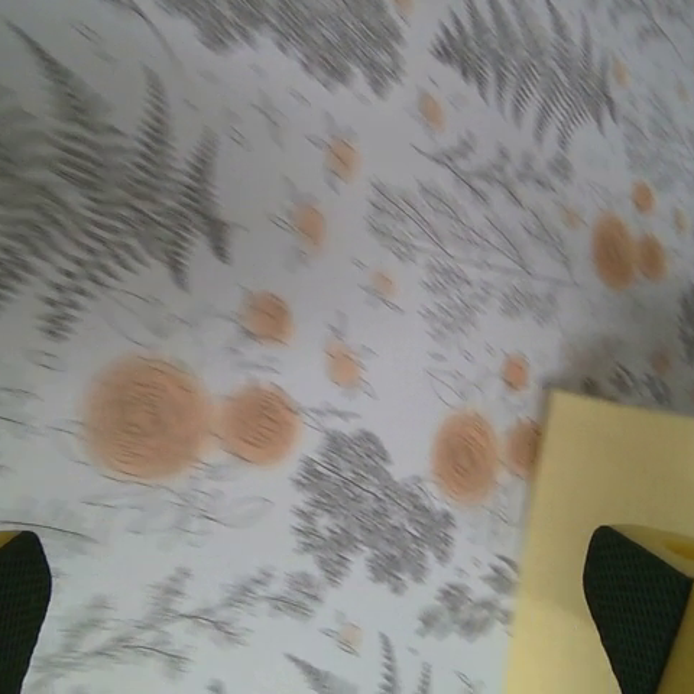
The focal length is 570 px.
**Question:** Lateral offset direction of the paper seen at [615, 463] relative to the TCP: left or right?
A) left
B) right
**Answer:** B) right

**Question:** In gripper-forward terms, how far away is the paper from the tips?
A) 0.143 m
B) 0.260 m
**Answer:** A) 0.143 m

